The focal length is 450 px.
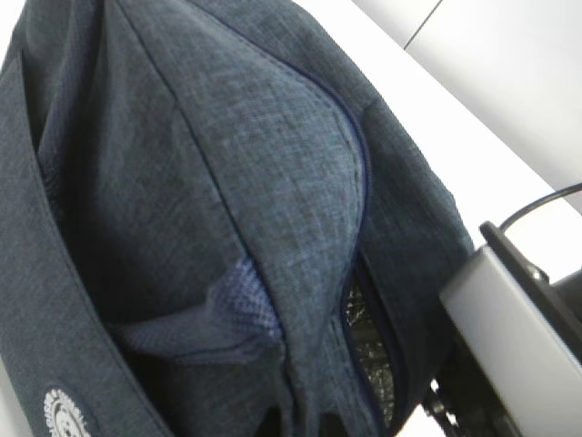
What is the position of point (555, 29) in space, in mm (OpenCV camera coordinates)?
(341, -225, 582)

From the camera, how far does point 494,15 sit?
0.628m

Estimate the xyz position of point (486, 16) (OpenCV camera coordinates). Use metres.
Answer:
(0.276, -0.263, 0.635)

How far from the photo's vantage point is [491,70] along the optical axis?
0.639 m

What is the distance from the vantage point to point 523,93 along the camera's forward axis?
614 millimetres

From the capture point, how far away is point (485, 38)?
64.0cm

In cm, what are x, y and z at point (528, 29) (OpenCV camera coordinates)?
(31.7, -23.2, 60.1)

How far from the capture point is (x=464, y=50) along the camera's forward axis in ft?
2.175

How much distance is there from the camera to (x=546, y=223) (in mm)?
565

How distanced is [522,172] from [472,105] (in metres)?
0.131

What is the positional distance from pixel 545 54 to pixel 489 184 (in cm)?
19.5

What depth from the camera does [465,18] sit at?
656mm

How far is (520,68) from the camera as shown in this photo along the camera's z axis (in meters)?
0.612

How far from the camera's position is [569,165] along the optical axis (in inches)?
24.00
